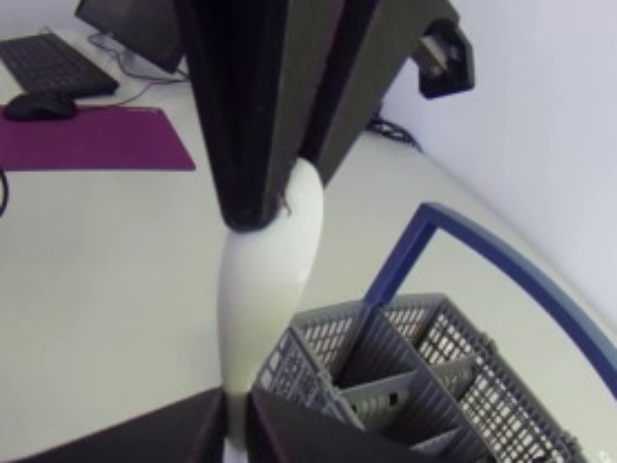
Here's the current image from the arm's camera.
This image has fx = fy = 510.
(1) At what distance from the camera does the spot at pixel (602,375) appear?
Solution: 0.204 m
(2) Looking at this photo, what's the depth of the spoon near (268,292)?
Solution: 0.092 m
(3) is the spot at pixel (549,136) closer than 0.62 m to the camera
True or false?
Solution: false
